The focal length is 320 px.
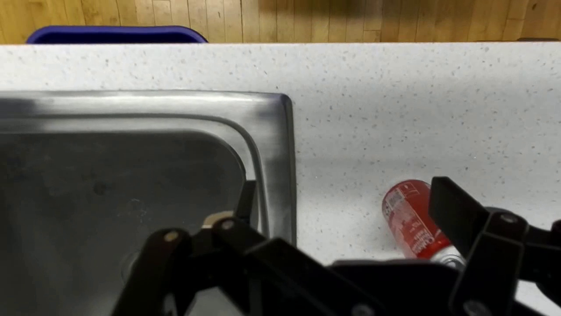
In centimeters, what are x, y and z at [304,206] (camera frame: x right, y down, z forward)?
(2.2, 5.4, 32.9)

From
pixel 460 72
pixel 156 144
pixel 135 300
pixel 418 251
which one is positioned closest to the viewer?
pixel 135 300

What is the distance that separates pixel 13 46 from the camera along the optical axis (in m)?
0.281

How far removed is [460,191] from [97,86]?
0.298 meters

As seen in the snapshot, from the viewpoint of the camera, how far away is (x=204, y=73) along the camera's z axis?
0.285 m

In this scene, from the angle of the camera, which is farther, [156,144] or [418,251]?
[156,144]

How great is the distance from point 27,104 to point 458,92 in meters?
0.392

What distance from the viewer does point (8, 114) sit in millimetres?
299

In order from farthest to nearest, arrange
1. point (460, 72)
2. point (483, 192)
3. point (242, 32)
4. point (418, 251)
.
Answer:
point (242, 32), point (483, 192), point (460, 72), point (418, 251)

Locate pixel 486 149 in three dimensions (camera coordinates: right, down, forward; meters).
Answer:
(0.193, -0.004, 0.305)

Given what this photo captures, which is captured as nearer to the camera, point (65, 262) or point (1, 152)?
point (1, 152)

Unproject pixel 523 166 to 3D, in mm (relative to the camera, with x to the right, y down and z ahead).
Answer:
(233, 12, 311)

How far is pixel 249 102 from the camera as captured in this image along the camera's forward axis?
0.289m

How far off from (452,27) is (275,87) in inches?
40.40

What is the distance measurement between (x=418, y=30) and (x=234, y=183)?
924 millimetres

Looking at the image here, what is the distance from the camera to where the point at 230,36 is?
1.087 m

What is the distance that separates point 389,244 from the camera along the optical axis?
0.344 meters

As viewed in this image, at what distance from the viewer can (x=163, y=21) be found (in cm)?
107.0

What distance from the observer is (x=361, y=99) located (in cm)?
29.1

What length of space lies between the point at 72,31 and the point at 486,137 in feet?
2.389

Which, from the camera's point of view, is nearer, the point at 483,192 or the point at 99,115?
the point at 99,115

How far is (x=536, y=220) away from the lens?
0.331 m

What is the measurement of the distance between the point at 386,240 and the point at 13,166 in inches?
20.07
